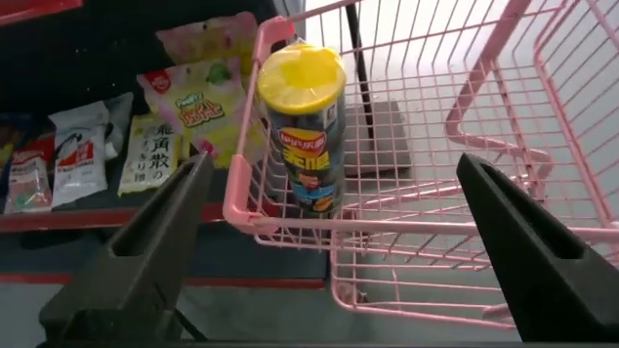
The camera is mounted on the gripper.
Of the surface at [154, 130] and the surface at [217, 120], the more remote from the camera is the surface at [154, 130].
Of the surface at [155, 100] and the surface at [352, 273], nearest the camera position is the surface at [155, 100].
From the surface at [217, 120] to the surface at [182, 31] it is 16.7 cm.
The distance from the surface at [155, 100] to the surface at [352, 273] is 66.8 cm.
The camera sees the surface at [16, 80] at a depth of 75.5 cm.
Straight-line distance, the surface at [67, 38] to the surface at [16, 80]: 23.7 cm.
